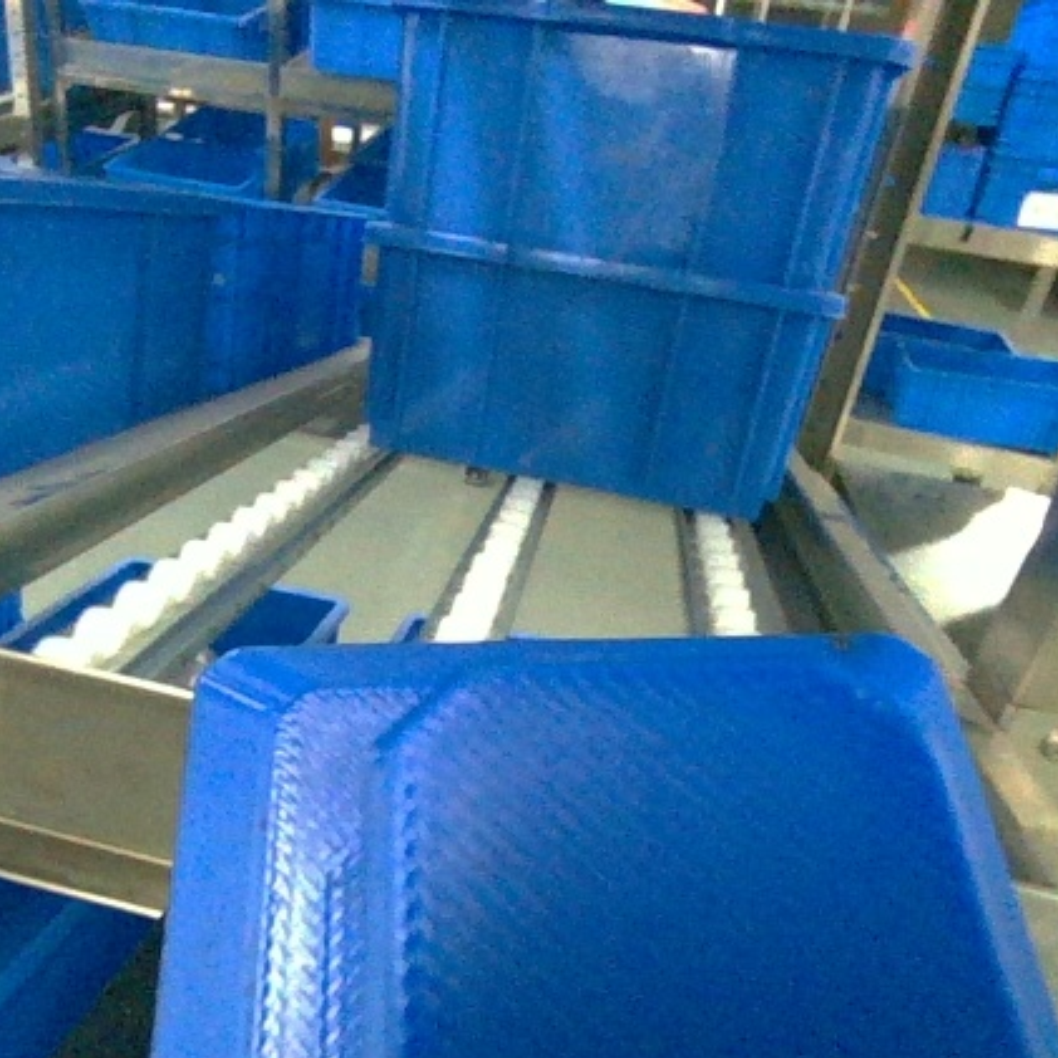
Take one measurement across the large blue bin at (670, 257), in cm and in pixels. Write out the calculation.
Real span ≈ 32.1 cm
Endpoints: (391, 223), (835, 278)
Span in the image = √((835 − 391)² + (278 − 223)²) = 447 px
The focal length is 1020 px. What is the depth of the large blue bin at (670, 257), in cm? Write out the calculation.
Depth = focal length × real span ÷ span in the image = 1020 × 32.1 ÷ 447 = 73.2 cm
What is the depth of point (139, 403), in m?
0.735
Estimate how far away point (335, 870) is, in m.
0.071
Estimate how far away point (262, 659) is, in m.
0.087
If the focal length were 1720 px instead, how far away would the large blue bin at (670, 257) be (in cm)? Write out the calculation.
Depth = focal length × real span ÷ span in the image = 1720 × 32.1 ÷ 447 = 123.5 cm
